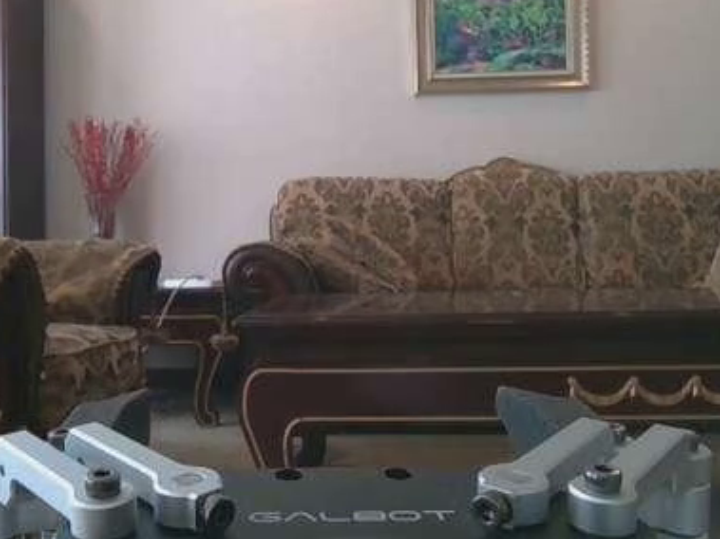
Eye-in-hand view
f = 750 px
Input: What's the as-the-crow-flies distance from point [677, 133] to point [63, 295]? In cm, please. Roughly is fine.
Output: 274 cm
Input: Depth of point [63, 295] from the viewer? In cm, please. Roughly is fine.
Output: 189 cm
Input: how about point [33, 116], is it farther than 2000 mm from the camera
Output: Yes
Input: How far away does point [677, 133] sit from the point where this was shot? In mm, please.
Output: 3419 mm
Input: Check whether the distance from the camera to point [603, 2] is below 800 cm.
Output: Yes
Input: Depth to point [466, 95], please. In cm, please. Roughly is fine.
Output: 342 cm
